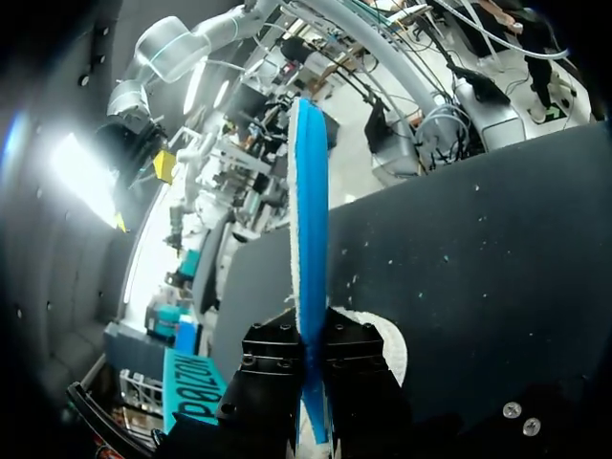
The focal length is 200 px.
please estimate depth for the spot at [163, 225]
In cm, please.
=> 386.3
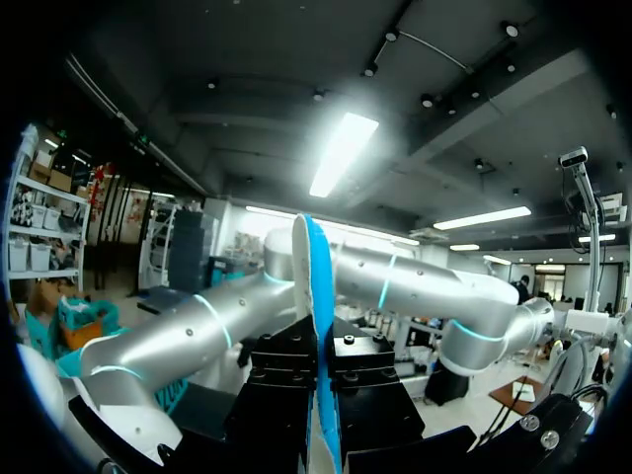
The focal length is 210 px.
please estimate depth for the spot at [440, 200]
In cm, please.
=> 346.6
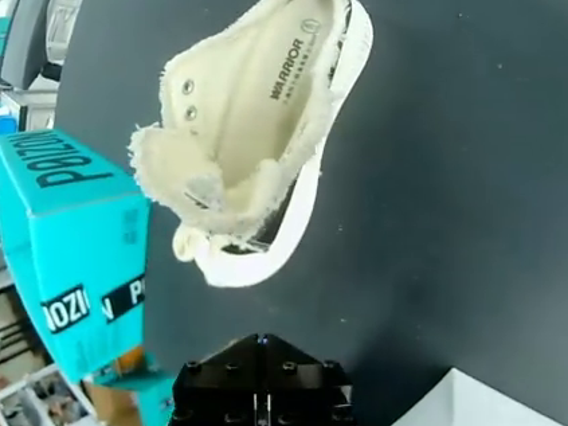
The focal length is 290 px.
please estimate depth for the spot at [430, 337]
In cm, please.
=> 20.0
